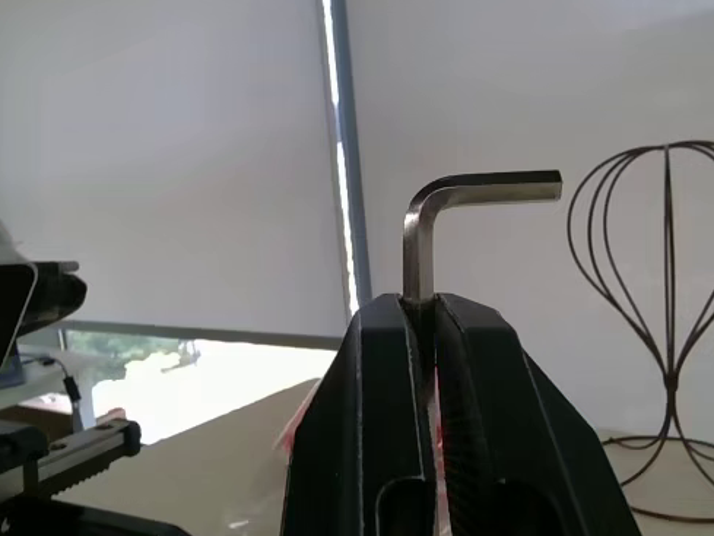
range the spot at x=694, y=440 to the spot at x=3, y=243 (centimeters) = 59
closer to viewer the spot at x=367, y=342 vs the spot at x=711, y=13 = spot at x=367, y=342
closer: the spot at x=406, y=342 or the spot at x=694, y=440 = spot at x=406, y=342
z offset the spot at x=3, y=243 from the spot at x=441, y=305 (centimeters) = 4
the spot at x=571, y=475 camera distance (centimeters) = 6
